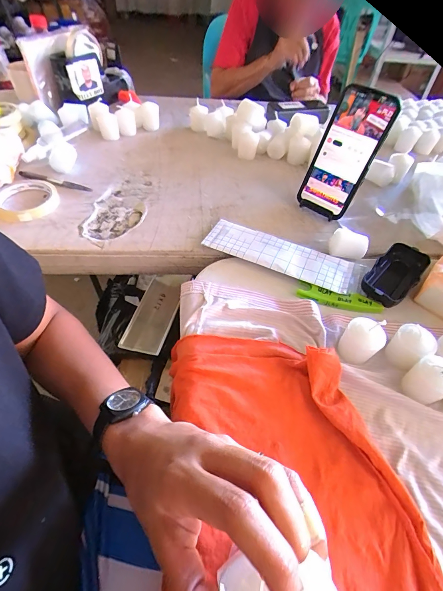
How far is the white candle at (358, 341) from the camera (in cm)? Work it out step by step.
Endpoints: (338, 341), (386, 341)
Real span ≈ 5.1 cm
Span in pixels = 386 - 338 = 48 px
Focal length ≈ 310 px
Depth = focal length * real span / span in pixels = 310 * 5.1 / 48 = 32.9 cm
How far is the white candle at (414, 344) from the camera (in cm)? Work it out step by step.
Endpoints: (425, 328), (396, 367)
Real span ≈ 5.2 cm
Span in pixels = sqrt((425 - 396)^2 + (367 - 328)^2) = 49 px
Depth = focal length * real span / span in pixels = 310 * 5.2 / 49 = 32.9 cm
